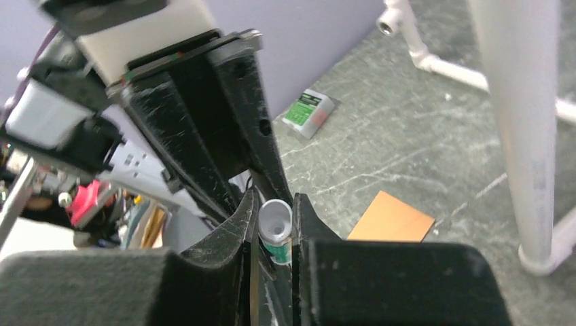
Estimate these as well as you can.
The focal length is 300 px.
Please estimate the fingertips' distance from the glue stick. -> Approximately 0.012 meters
